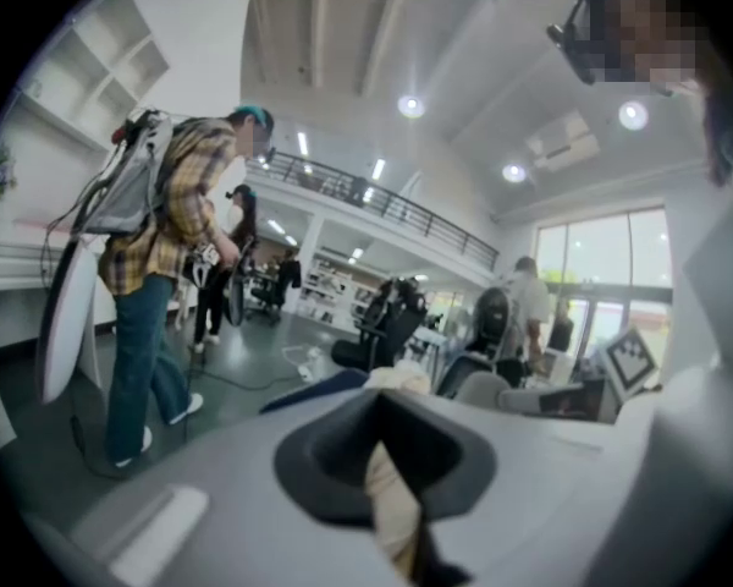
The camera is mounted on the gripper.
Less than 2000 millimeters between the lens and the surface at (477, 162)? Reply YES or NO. NO
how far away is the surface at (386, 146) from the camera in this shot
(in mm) 4541 millimeters
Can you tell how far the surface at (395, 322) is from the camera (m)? 1.586 meters
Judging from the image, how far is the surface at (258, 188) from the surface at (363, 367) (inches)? 176.4 inches
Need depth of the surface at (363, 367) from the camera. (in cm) 127.9 centimeters
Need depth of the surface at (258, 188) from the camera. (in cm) 358.9 centimeters
